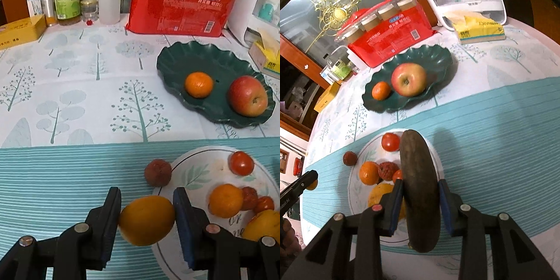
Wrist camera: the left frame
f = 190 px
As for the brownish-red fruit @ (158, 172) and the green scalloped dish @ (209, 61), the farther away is the green scalloped dish.
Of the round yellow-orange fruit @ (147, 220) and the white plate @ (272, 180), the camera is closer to the round yellow-orange fruit.
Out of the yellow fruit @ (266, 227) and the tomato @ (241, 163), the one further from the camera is the tomato.
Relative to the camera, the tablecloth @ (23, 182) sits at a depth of 20.2 centimetres.
